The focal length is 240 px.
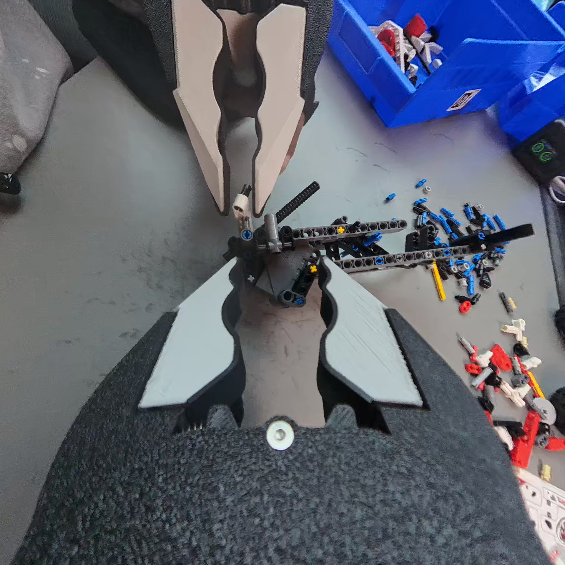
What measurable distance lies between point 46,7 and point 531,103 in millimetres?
683

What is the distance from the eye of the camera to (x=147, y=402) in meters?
0.06

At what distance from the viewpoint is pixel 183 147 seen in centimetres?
21.8

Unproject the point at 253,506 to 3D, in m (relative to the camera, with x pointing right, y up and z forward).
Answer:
(-0.005, -0.040, 0.042)

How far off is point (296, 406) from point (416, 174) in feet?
1.02

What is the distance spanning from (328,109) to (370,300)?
0.983ft

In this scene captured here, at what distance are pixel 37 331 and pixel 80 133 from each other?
161 millimetres

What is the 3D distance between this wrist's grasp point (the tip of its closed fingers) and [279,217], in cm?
3.3

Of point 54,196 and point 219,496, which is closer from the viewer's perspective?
point 219,496

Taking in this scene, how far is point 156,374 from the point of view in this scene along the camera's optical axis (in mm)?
69

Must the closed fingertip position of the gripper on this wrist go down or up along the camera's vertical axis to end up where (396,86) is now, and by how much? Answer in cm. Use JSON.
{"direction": "up", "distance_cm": 21.1}

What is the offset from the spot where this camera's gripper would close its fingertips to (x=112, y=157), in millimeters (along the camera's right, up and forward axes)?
(-140, 88, 43)

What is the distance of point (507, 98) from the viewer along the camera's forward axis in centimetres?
40.0

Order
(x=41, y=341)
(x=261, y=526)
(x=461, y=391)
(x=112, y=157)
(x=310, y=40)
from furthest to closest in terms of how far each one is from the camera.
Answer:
(x=112, y=157)
(x=41, y=341)
(x=310, y=40)
(x=461, y=391)
(x=261, y=526)

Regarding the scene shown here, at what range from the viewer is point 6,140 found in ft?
0.53

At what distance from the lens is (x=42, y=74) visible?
0.19 meters

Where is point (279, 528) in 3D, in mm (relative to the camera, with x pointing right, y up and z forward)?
(-1, -41, 40)

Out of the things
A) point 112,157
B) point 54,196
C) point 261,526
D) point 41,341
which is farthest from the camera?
point 112,157

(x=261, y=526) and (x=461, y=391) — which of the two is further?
(x=461, y=391)

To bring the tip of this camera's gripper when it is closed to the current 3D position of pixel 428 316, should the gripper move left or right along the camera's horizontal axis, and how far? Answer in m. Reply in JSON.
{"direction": "right", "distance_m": 0.145}

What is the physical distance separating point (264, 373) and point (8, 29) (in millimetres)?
311

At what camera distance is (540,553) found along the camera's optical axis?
0.04 metres

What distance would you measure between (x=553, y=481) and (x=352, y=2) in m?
0.61

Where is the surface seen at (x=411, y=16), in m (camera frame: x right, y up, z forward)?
(0.216, 0.447, 0.398)

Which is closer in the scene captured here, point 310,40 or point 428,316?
point 310,40

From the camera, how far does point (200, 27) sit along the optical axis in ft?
0.39

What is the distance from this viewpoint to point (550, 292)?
301mm
